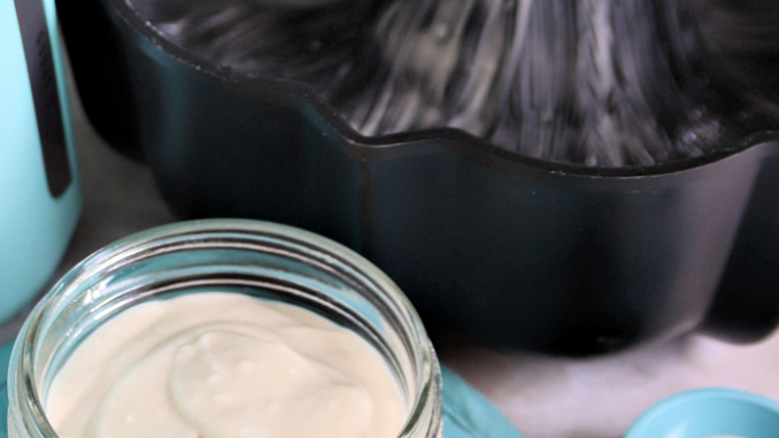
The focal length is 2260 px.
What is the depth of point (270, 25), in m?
0.523
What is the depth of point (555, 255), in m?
0.437
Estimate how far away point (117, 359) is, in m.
0.433
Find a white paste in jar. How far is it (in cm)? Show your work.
Position in the image: (224, 401)
Edges: (49, 394), (403, 408)
Apparent size = √((403 − 49)² + (408 − 394)²) = 354 px
Physical size ≈ 6.6 cm
Depth = focal length × physical size / apparent size = 2260 × 6.6 / 354 = 42.1 cm
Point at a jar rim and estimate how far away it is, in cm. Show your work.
Position in the image: (231, 239)
Edges: (12, 356), (434, 360)
Apparent size = √((434 − 12)² + (360 − 356)²) = 422 px
Physical size ≈ 8.0 cm
Depth = focal length × physical size / apparent size = 2260 × 8.0 / 422 = 42.8 cm
